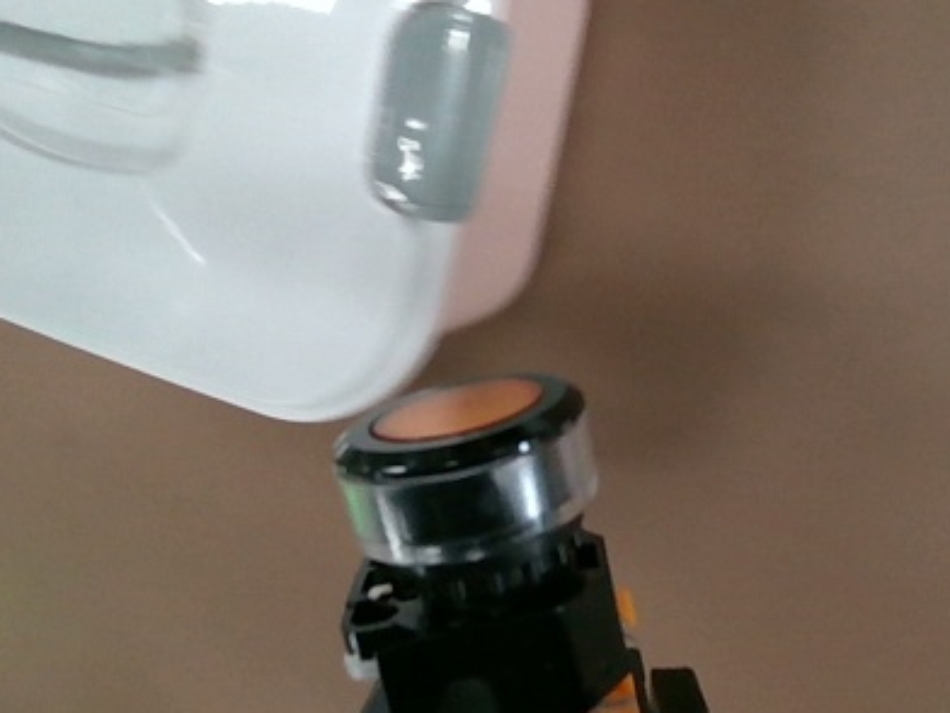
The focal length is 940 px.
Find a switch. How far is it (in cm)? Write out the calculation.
Pixel: (473, 517)
Endpoints: (347, 661), (614, 602)
Apparent span = √((614 - 347)² + (661 - 602)²) = 273 px
Actual span ≈ 3.6 cm
Depth = focal length · actual span / apparent span = 940 · 3.6 / 273 = 12.4 cm
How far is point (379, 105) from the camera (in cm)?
29.8
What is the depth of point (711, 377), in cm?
43.2
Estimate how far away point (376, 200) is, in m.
0.305
